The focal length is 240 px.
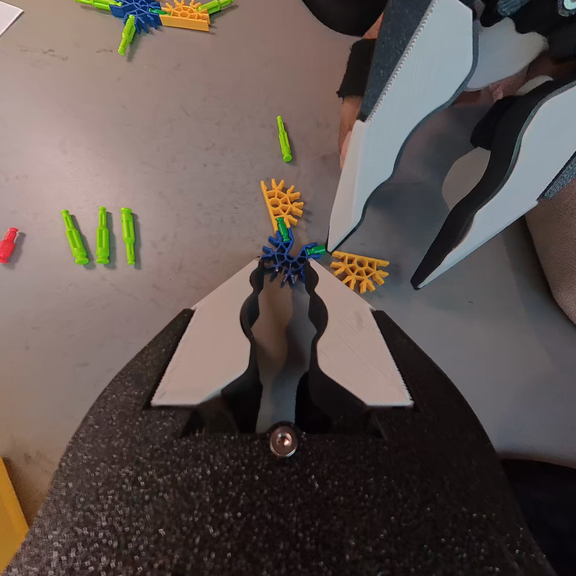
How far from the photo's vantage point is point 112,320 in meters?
0.14

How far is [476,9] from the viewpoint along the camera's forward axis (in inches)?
3.57

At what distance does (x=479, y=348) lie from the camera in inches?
6.15

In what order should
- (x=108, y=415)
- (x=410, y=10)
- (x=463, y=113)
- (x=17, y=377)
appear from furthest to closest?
(x=463, y=113)
(x=17, y=377)
(x=410, y=10)
(x=108, y=415)

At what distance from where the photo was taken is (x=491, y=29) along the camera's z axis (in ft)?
0.31

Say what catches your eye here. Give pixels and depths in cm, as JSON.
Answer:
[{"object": "yellow half-round connector", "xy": [282, 204], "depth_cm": 16.2}, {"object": "blue snowflake connector", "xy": [282, 260], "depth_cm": 15.9}, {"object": "red short rod", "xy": [8, 244], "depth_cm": 14.0}, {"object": "grey table", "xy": [187, 124], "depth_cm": 17.7}, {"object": "single lime rod", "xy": [284, 140], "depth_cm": 17.4}]

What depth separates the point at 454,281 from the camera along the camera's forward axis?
166 mm

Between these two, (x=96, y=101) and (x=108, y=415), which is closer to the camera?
(x=108, y=415)

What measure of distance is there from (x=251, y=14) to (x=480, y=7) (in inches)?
8.05

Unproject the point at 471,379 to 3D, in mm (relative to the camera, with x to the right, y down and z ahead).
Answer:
(115, 57, 151)

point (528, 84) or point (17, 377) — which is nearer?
point (528, 84)

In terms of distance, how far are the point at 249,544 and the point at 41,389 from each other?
15.4cm

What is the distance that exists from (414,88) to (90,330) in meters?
0.20

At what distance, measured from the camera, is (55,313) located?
0.14 m

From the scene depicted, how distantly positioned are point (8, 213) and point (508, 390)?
0.33 metres

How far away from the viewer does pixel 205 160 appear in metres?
0.17

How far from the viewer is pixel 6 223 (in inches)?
5.81

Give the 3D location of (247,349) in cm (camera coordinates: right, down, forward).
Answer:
(-1.3, 2.0, 7.9)
